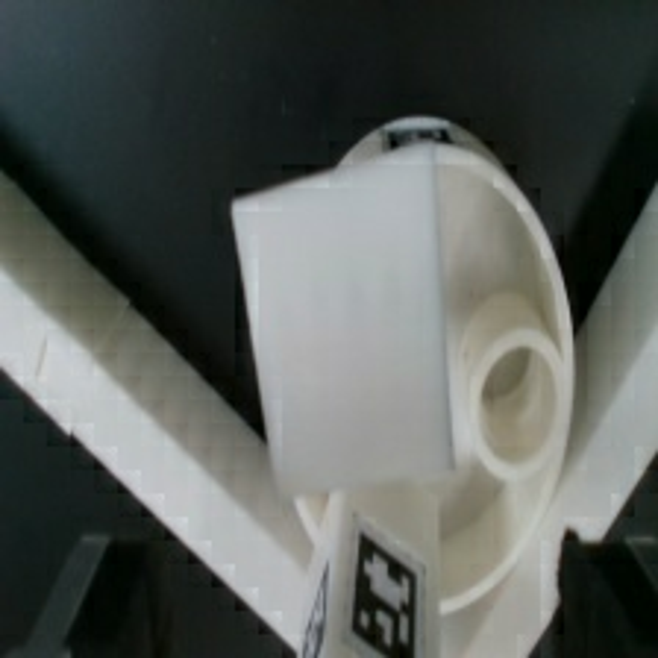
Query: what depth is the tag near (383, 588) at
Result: 13.8 cm
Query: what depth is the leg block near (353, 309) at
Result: 8.1 cm
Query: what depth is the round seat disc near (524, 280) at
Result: 16.2 cm
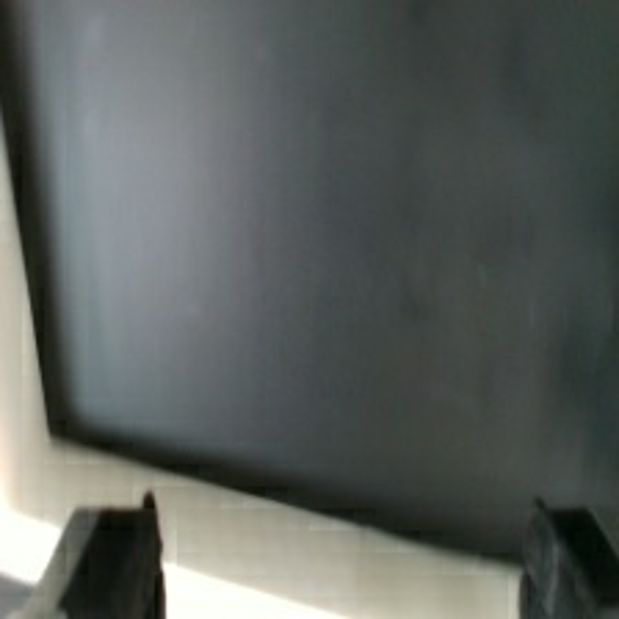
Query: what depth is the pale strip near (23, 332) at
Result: 19.1 cm
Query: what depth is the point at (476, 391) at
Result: 17.8 cm
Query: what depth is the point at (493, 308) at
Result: 16.8 cm
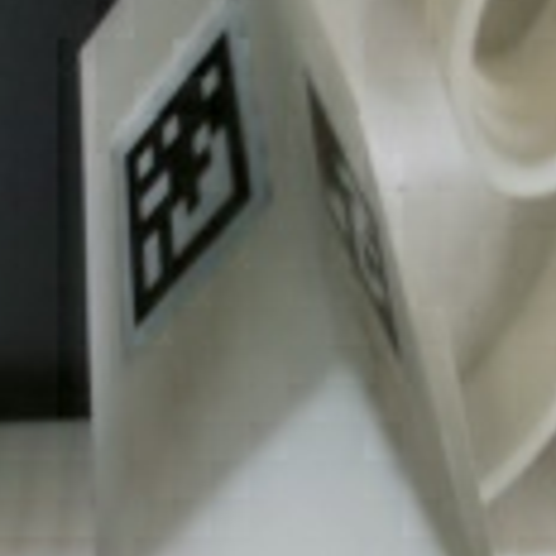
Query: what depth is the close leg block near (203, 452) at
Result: 8.5 cm
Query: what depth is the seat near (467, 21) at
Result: 13.3 cm
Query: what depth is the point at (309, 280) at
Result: 8.4 cm
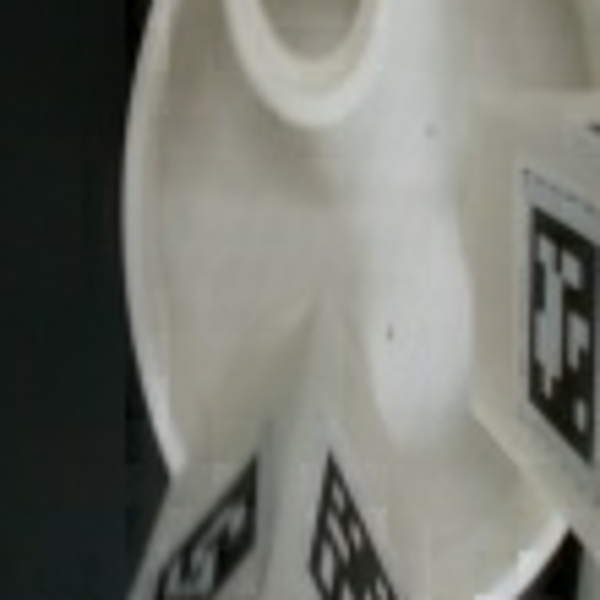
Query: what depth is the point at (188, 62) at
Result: 17.4 cm
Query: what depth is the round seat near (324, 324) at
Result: 15.1 cm
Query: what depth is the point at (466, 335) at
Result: 18.6 cm
